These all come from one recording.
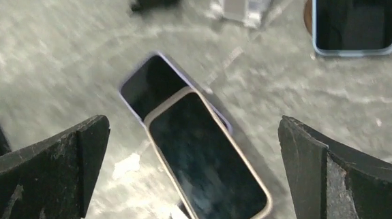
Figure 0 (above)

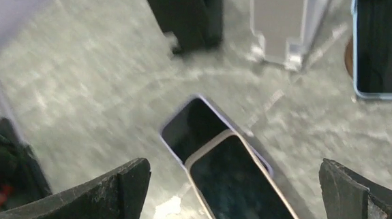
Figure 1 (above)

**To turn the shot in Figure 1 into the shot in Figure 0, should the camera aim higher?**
No

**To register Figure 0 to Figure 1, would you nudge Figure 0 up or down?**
Down

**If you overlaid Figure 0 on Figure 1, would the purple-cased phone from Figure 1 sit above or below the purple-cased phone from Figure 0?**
Below

